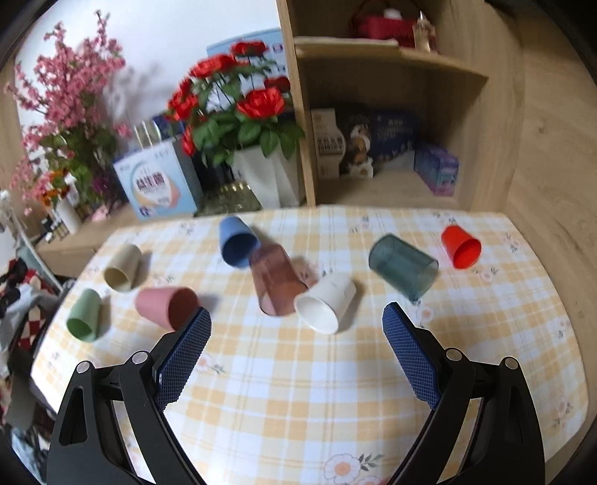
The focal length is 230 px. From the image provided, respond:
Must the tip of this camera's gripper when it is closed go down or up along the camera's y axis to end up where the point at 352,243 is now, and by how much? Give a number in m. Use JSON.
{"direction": "up", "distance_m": 0.045}

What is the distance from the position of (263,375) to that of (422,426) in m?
0.203

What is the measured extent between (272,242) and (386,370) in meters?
0.309

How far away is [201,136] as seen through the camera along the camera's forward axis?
35.1 centimetres

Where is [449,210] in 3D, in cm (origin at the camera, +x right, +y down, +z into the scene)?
(37.4, -9.0, 46.1)

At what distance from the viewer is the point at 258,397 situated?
9.13 inches

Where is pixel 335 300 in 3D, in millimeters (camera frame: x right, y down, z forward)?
(48, 62, 266)

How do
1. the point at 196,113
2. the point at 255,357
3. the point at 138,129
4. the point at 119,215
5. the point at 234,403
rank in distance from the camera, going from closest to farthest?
the point at 234,403, the point at 255,357, the point at 196,113, the point at 138,129, the point at 119,215

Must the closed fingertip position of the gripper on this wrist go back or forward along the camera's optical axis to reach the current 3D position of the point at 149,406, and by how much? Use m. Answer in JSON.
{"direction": "back", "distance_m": 0.085}

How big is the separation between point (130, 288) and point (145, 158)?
389 mm

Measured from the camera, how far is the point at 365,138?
0.580 m

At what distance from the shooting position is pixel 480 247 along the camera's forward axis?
0.302 metres

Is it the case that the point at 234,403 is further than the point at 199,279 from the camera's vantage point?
No

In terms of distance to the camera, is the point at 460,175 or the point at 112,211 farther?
the point at 112,211

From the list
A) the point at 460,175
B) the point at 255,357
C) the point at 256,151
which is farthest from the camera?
the point at 460,175

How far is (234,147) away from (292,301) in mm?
319

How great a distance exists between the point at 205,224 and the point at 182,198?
0.567ft

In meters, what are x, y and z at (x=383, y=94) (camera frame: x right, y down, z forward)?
(0.289, -0.500, 0.592)

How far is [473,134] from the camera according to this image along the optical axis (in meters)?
0.377

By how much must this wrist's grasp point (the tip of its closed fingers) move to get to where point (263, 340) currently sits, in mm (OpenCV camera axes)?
(-44, 89, 165)

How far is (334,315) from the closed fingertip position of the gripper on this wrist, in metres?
0.139

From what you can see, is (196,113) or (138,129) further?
(138,129)

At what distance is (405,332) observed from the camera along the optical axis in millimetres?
85

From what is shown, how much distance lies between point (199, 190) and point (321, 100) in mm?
493

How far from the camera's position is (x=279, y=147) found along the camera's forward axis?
441mm

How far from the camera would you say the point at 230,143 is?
0.425 meters

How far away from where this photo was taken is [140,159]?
1.777 feet
